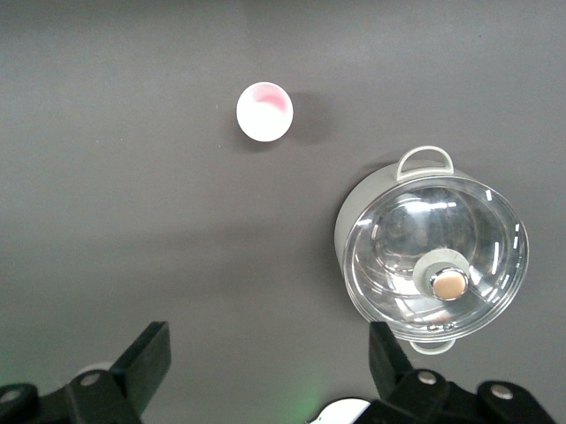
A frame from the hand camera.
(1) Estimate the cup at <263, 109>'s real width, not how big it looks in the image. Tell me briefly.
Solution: That'd be about 7.8 centimetres.
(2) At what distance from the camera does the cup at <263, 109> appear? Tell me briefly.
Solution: Roughly 51.0 centimetres from the viewpoint.
